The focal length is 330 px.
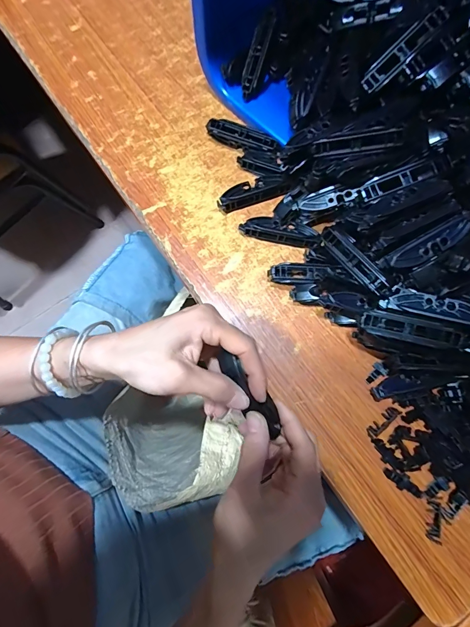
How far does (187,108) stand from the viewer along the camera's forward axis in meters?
0.38

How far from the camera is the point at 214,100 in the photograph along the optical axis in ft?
1.23

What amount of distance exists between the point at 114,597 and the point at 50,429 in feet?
0.59

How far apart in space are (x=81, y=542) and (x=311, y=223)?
372mm

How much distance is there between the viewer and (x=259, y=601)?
59.2cm

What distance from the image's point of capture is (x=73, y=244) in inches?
37.86

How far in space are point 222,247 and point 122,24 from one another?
12.25 inches

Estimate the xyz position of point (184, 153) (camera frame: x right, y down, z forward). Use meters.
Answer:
(-0.055, -0.175, 0.361)

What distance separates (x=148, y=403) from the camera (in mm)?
610

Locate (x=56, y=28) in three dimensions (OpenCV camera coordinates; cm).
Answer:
(-21.3, -33.8, 39.1)

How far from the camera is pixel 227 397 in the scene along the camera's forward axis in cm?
22.6

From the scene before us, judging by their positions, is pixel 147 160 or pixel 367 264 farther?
pixel 147 160

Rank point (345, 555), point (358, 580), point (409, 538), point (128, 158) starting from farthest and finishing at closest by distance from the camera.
point (345, 555), point (358, 580), point (128, 158), point (409, 538)

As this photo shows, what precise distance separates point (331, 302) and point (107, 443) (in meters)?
0.30

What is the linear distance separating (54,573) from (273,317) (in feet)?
0.93

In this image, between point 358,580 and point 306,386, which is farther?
point 358,580

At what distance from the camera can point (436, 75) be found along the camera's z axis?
0.909 ft

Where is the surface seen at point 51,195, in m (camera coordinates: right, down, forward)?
(-0.413, -0.265, 0.742)

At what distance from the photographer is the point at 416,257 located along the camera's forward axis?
0.27 m

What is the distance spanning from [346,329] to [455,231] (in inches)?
4.73

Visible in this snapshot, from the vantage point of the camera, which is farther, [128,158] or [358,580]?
[358,580]

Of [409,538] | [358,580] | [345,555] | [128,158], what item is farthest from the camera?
[345,555]

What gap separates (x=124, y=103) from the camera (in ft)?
1.22
